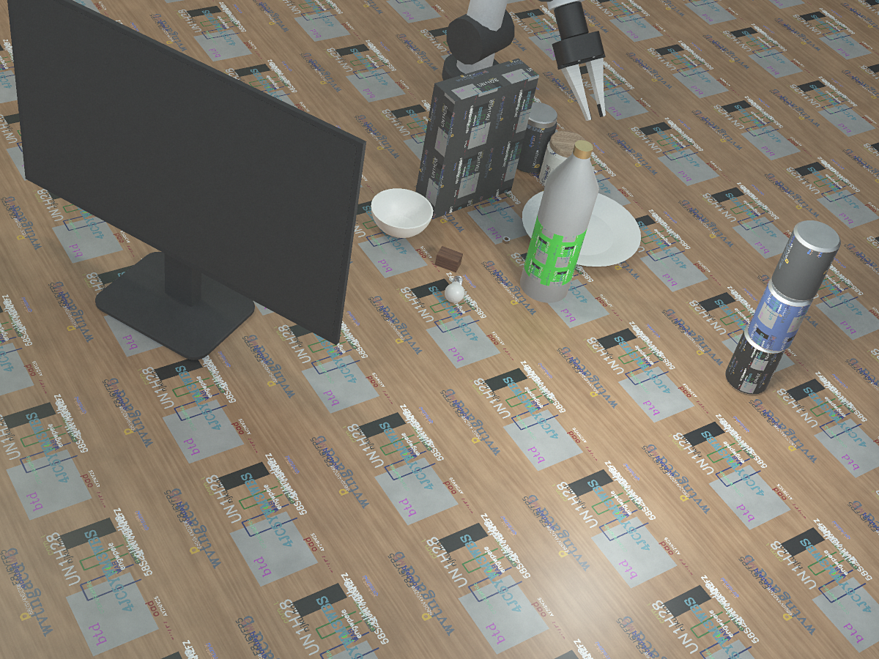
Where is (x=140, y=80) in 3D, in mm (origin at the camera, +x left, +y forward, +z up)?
(428, 1788, 356)

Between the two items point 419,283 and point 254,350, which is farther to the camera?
point 419,283

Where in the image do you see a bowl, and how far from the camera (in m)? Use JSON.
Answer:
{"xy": [401, 212], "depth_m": 2.309}

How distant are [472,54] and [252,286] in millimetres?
881

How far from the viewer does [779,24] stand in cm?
305.1

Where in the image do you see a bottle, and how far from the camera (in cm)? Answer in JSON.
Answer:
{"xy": [560, 227], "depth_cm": 208.6}

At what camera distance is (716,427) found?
6.736 ft

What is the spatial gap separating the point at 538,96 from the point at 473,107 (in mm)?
524

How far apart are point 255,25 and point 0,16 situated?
1.711ft

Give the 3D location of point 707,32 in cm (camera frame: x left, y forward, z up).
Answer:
(-63.6, 297.0, 70.5)

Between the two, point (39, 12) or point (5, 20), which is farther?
point (5, 20)

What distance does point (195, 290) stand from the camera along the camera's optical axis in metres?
2.04

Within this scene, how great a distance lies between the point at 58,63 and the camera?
1.86 meters

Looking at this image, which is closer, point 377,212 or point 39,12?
point 39,12

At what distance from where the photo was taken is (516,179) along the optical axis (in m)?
2.45

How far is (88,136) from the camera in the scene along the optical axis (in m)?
1.92

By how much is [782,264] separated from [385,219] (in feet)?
2.39

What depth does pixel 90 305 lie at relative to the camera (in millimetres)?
2034

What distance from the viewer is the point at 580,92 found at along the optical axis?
2.47 metres
